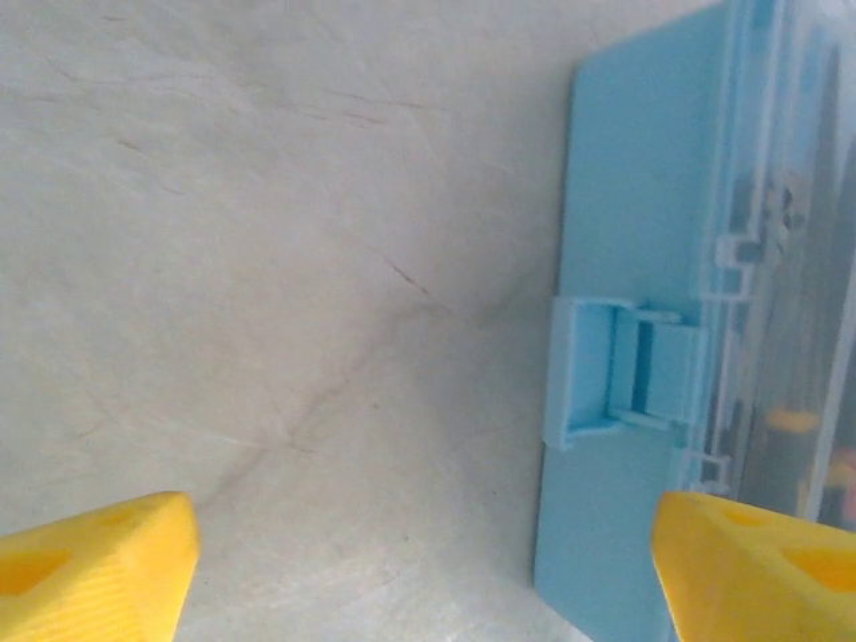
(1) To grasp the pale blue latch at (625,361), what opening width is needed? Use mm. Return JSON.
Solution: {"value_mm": 50}
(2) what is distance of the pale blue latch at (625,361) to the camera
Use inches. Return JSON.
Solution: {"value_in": 7.4}
